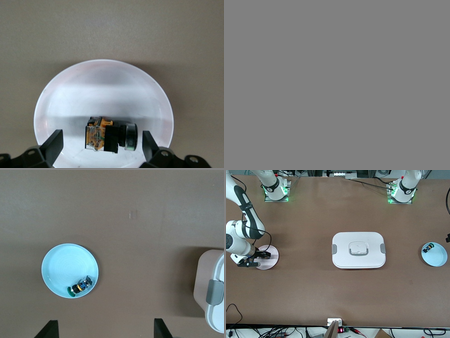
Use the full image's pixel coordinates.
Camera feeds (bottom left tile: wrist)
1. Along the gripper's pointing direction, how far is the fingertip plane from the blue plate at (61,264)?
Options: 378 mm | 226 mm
378 mm
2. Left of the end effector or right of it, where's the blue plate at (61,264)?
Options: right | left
left
